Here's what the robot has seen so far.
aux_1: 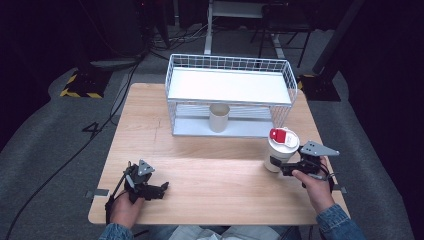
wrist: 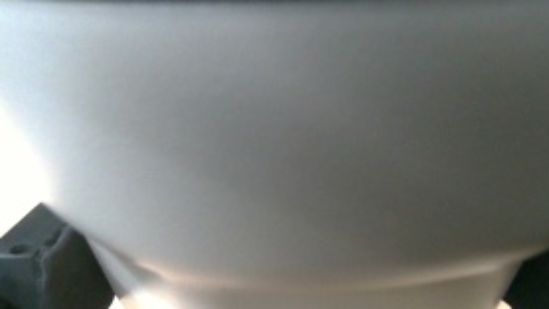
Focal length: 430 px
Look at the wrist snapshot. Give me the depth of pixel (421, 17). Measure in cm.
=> Approximately 3.8cm
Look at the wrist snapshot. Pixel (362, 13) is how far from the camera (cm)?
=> Approximately 3.8cm
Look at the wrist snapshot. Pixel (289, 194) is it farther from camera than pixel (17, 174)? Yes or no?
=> No
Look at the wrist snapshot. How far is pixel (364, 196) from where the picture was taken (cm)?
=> Approximately 4.8cm
